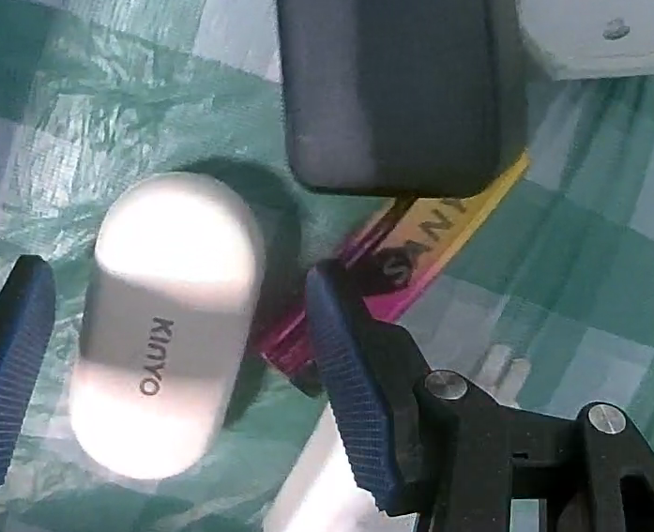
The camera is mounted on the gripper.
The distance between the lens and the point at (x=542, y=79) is 142 millimetres.
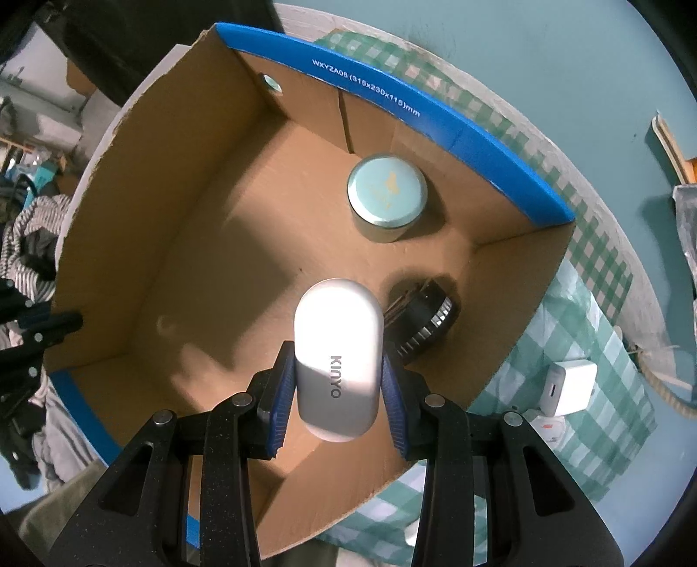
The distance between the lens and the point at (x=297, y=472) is 193 millimetres.
